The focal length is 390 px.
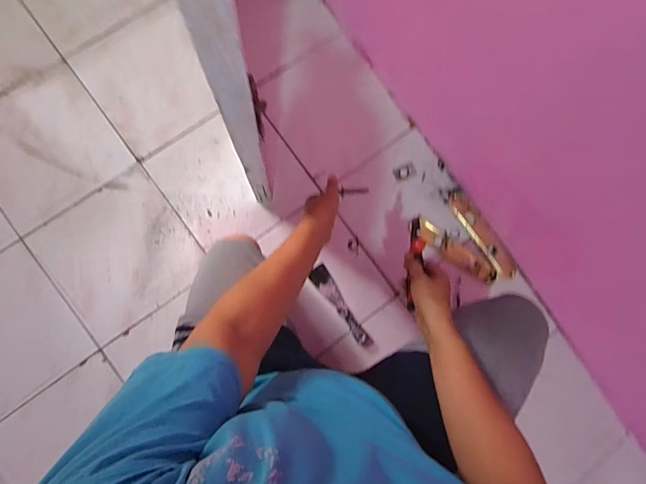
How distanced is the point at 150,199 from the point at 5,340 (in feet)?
1.450

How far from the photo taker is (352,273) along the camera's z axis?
916 mm

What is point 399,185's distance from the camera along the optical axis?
37.21 inches

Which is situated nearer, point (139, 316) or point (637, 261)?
point (637, 261)

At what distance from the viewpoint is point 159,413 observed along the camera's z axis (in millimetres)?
309

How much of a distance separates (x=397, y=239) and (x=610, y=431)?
2.180 ft

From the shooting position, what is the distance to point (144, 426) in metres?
0.295

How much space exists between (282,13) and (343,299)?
2.374 feet

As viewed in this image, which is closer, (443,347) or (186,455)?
(186,455)

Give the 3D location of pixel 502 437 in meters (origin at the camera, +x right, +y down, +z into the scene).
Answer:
(0.222, 0.243, 0.481)

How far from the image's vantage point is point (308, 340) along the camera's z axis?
88.7cm

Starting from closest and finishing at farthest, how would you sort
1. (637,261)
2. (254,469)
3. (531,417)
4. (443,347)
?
(254,469) → (443,347) → (637,261) → (531,417)

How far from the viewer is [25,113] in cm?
88.9

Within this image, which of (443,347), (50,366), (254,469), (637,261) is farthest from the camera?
(50,366)

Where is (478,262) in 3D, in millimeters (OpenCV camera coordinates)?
(374, 49, 935)

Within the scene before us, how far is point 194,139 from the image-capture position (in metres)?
0.914

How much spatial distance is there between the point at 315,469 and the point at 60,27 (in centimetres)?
110.0

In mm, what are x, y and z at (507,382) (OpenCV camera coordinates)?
(273, 208, 575)

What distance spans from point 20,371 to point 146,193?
0.471m

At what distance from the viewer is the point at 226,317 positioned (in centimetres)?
44.5

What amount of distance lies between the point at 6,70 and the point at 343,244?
0.877m

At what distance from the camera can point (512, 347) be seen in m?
0.593
